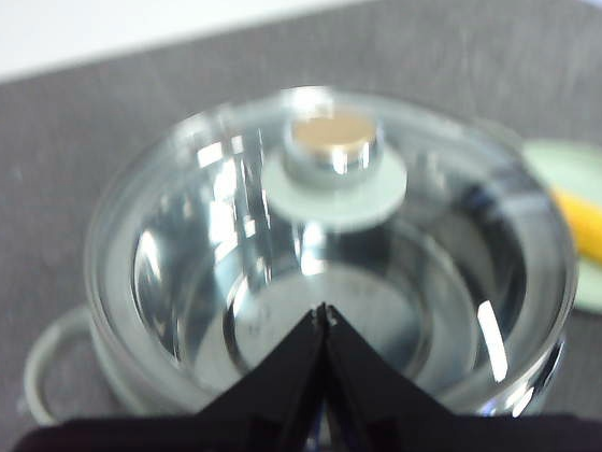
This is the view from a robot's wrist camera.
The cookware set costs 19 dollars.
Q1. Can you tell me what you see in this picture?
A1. I see a silver pot with a transparent lid on a dark surface, with something yellow on a pale green object to its right and the dark tips of a gripper at the bottom.

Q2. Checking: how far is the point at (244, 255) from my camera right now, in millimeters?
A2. 344 mm

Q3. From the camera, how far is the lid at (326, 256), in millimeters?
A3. 360 mm

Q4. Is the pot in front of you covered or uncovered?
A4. Covered with a lid

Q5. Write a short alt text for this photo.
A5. A shiny metal pot with a clear lid sits on a dark grey surface in front of a black gripper.

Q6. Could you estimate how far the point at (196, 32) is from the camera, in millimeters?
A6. 731 mm

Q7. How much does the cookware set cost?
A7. The cookware set costs 19 dollars.

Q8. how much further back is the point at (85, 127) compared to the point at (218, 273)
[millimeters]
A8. 233 mm

